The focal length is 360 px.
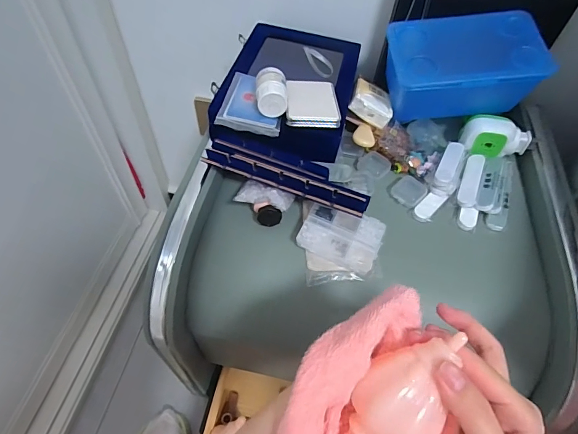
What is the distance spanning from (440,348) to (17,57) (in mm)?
602

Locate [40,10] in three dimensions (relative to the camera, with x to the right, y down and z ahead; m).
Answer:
(-0.334, -0.277, 0.490)

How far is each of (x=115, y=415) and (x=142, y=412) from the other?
50 millimetres

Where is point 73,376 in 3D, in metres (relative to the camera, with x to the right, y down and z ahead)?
(-0.431, 0.318, 0.728)

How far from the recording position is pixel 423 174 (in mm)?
447

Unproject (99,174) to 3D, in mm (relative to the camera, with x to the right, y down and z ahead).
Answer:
(-374, -85, 720)

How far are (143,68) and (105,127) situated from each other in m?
0.135

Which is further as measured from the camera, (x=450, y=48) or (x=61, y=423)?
(x=61, y=423)

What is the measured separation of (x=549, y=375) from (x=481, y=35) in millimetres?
370

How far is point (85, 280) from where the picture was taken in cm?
74.9

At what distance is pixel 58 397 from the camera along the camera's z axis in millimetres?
704

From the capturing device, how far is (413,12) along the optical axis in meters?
0.454

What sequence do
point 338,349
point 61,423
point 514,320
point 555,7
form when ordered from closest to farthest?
point 338,349
point 514,320
point 555,7
point 61,423

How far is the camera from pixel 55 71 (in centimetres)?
54.7

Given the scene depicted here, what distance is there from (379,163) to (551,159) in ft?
0.707

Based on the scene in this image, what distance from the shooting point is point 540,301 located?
0.379 metres

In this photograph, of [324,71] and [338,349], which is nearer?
[338,349]

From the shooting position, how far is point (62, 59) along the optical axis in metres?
0.547

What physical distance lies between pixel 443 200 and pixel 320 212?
0.502 ft

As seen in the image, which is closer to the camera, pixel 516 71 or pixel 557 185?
pixel 516 71

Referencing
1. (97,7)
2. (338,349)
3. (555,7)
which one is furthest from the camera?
(97,7)

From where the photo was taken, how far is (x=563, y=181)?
44.0 cm

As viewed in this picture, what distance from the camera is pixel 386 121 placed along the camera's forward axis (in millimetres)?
451
